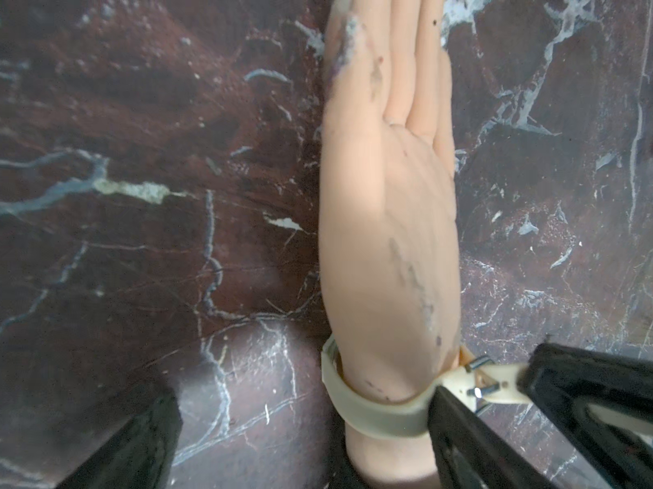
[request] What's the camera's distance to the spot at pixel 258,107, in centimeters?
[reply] 10.0 centimeters
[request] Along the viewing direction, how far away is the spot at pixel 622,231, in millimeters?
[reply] 292 millimeters
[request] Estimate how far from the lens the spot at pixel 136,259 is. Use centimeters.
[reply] 8.6 centimeters
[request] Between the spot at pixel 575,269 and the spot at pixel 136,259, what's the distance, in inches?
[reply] 12.6 inches
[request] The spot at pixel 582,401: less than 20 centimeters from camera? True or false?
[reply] true
